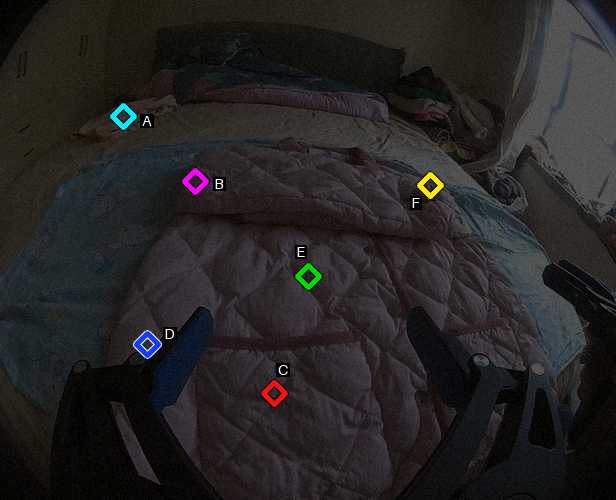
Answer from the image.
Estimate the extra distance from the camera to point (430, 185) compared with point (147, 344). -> Around 0.245 m.
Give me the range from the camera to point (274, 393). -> Around 0.151 m.
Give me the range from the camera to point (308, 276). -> Around 0.249 m.
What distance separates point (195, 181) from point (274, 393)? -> Around 0.285 m.
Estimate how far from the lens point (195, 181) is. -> Around 0.303 m.
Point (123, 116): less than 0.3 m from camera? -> No.
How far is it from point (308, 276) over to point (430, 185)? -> Around 0.309 m.
